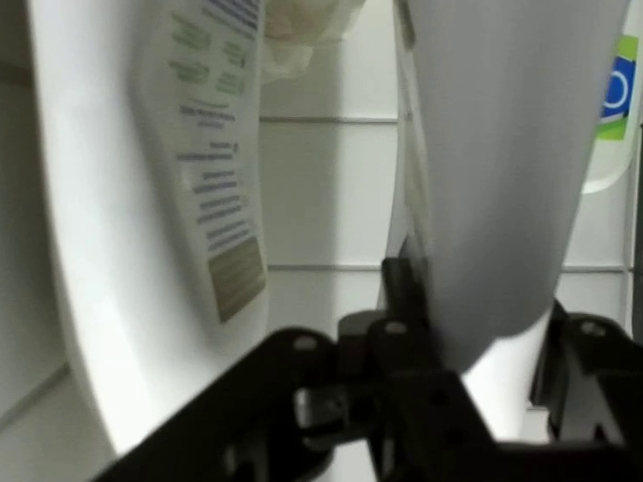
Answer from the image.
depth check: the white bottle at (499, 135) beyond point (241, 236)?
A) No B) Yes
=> A)
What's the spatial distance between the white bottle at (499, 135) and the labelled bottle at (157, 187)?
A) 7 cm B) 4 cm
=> A)
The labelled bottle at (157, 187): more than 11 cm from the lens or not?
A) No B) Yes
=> B)
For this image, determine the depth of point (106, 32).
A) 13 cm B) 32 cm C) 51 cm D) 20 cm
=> A)
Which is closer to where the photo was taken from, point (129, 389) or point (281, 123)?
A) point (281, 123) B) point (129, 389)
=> B)
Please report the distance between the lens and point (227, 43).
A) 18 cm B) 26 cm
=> A)
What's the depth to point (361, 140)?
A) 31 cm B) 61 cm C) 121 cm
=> A)
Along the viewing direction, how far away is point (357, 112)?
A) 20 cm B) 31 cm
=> B)
